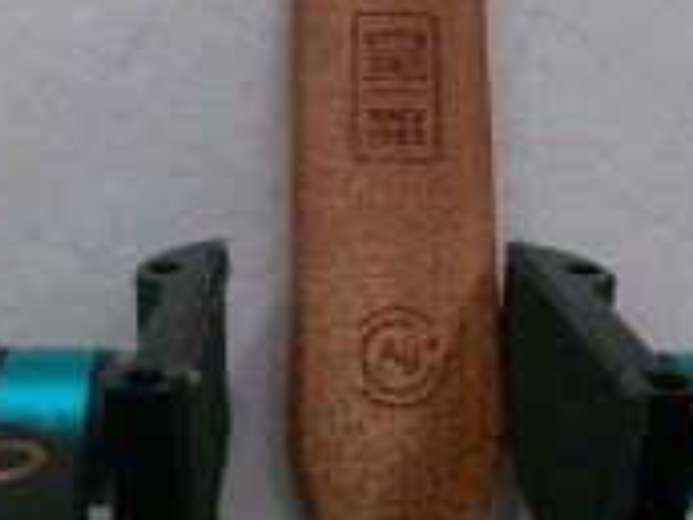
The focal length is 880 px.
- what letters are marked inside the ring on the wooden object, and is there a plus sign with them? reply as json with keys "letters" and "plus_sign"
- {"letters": "Ag", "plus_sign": true}
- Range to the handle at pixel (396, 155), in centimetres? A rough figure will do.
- 11 cm.
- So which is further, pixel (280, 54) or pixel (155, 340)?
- Pixel (280, 54).
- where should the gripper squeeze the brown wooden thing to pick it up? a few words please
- by its two long sides
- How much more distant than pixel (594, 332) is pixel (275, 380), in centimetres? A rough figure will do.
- 3 cm.
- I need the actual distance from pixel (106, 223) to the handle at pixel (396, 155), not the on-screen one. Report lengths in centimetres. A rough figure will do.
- 4 cm.
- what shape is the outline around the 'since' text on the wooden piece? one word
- rectangle
